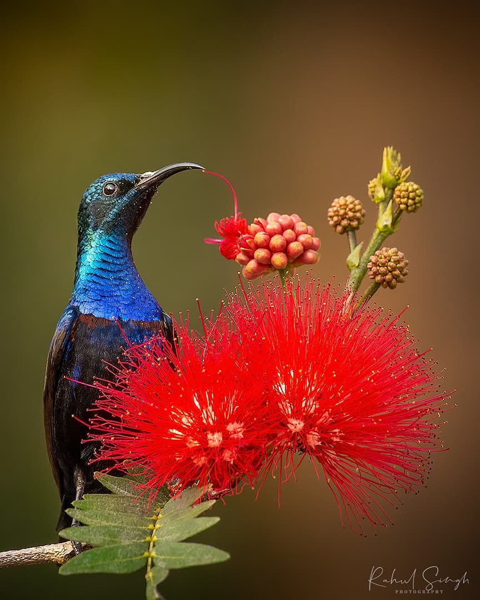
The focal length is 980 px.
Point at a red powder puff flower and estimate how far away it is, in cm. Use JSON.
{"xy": [343, 393], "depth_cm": 24.4}
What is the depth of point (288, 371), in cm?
24.5
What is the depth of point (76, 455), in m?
0.331
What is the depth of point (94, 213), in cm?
33.3
